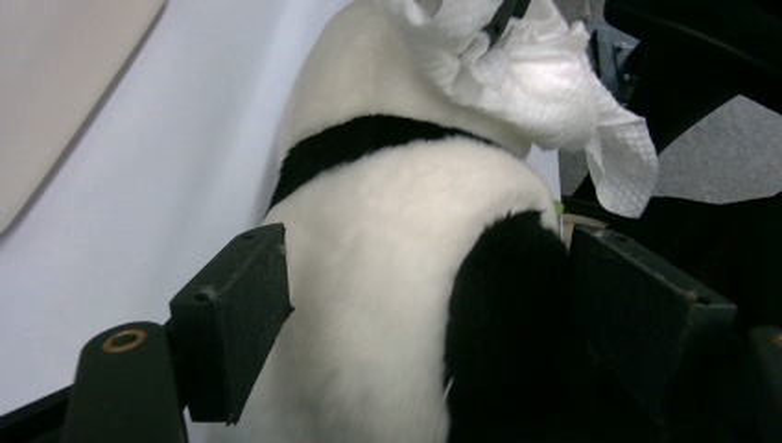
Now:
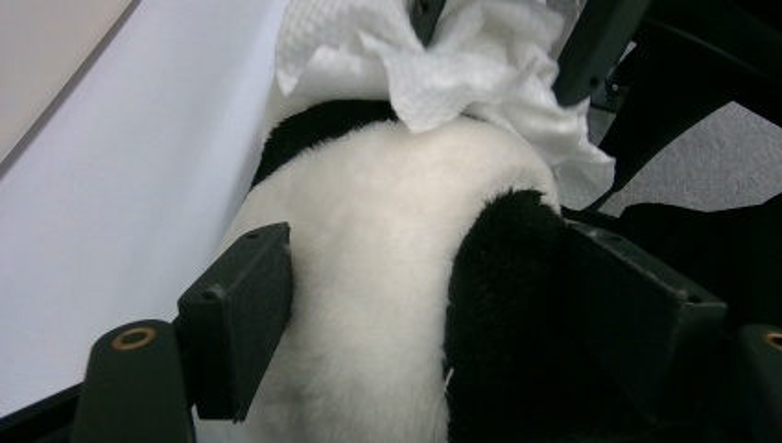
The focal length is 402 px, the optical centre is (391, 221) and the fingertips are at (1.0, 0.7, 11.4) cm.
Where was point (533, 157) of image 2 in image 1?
[532, 178]
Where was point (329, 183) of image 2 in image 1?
[342, 205]
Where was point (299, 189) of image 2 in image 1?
[316, 210]
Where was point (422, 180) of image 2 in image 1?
[427, 204]
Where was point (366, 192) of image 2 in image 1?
[375, 215]
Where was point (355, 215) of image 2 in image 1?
[365, 235]
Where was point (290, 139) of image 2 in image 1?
[308, 160]
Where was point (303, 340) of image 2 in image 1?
[316, 355]
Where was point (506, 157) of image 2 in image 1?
[504, 181]
